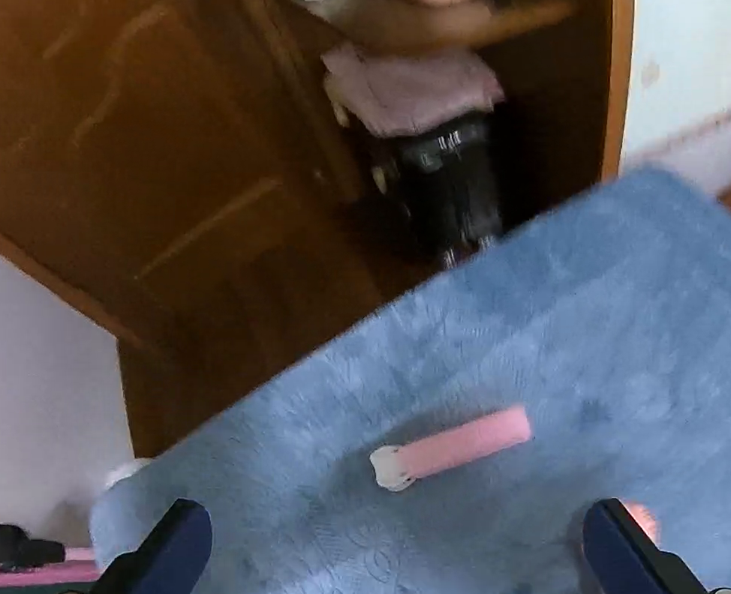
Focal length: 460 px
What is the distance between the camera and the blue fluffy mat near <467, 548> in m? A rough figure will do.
0.25 m.

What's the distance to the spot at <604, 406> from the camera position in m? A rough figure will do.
0.27 m.

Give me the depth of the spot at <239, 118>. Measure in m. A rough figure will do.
1.04 m.

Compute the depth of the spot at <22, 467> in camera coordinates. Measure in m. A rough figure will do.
0.69 m.

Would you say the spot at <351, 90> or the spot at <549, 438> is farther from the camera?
The spot at <351, 90>.

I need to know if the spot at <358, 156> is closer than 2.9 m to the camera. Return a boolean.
True

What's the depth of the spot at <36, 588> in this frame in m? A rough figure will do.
0.34 m.

